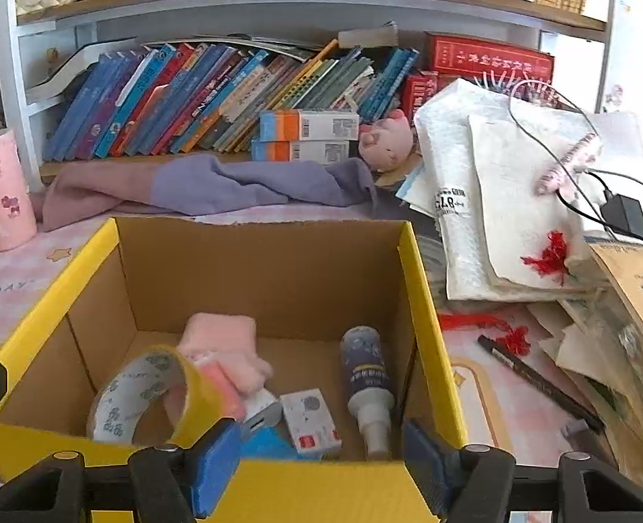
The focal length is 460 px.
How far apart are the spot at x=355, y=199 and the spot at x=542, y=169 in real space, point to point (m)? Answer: 0.26 m
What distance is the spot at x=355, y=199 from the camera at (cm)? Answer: 64 cm
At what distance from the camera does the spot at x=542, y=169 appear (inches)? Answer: 19 in
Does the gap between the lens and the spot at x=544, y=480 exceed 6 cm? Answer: yes
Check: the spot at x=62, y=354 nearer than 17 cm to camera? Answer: no
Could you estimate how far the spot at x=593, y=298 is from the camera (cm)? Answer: 37 cm
